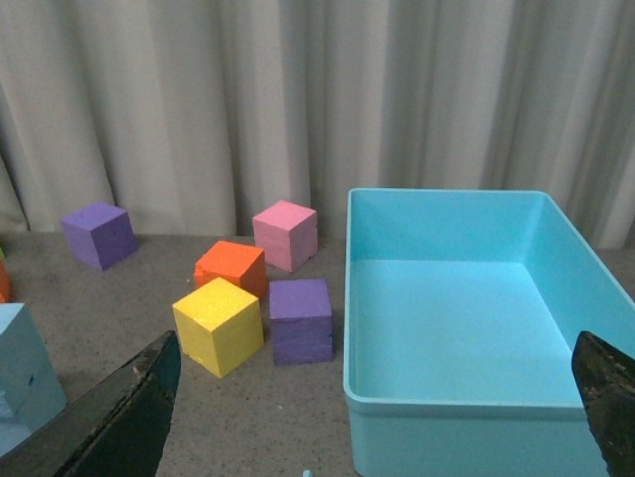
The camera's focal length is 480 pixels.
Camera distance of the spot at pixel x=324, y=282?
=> 0.486 m from the camera.
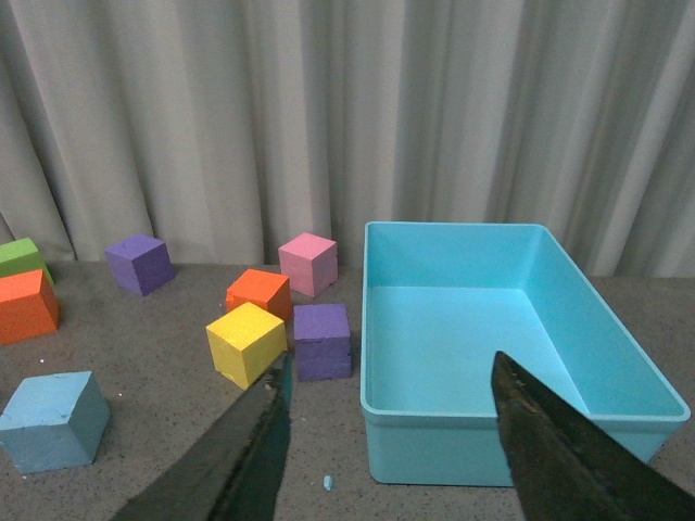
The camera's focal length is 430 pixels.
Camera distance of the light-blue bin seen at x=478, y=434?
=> 0.317 m from the camera.
